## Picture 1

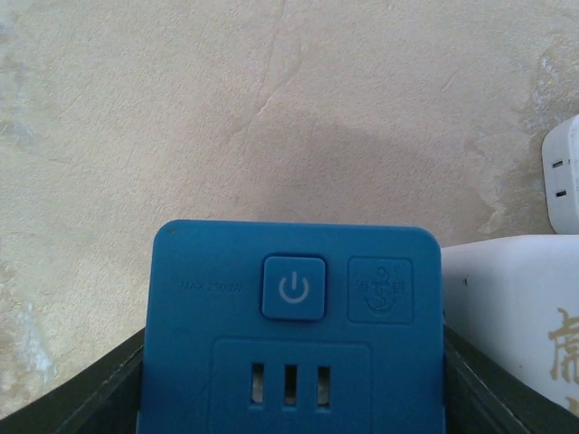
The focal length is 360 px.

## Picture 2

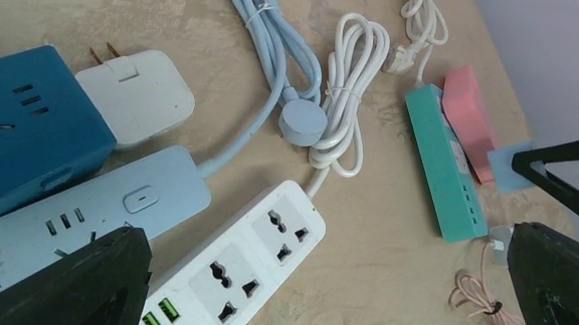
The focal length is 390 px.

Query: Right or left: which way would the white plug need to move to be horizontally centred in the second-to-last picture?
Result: left
